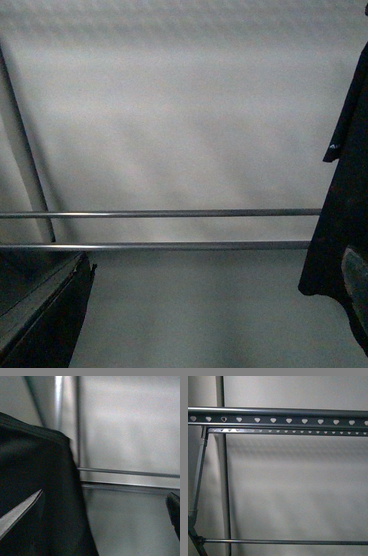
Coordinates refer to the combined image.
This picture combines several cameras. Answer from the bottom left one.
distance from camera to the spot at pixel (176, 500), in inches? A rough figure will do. 3 in.
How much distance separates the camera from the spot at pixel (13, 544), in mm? 66 mm.
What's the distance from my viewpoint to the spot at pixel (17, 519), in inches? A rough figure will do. 3 in.
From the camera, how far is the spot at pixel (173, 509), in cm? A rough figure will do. 9 cm.
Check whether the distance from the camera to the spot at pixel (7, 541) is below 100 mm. Yes.
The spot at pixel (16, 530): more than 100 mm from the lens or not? No.
